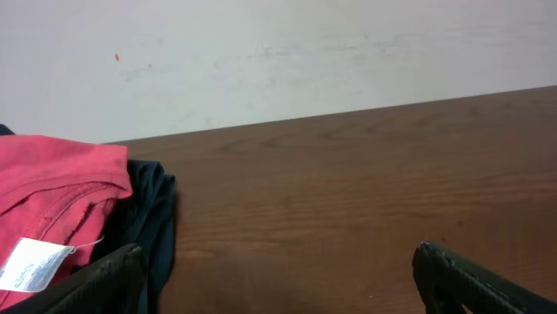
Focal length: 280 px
From the viewpoint of this photo, the pale wall at x=305, y=52 is 55.8 cm away.
Ranking the spot at x=213, y=121 and the spot at x=260, y=291 by depth, the farther comes out as the spot at x=213, y=121.
Between the spot at x=69, y=181 and the spot at x=512, y=53, the one more in the foreground is the spot at x=69, y=181.
The range from the camera to the spot at x=427, y=159 is 44.9 cm.
The estimated depth of the spot at x=270, y=221 from the camera is 35.6 cm.
Along the camera's viewing axis, the spot at x=250, y=184 is 42.7 cm out.
The 3D distance between the spot at x=69, y=181 and the pale wall at x=305, y=52 comes to 45.4 cm.
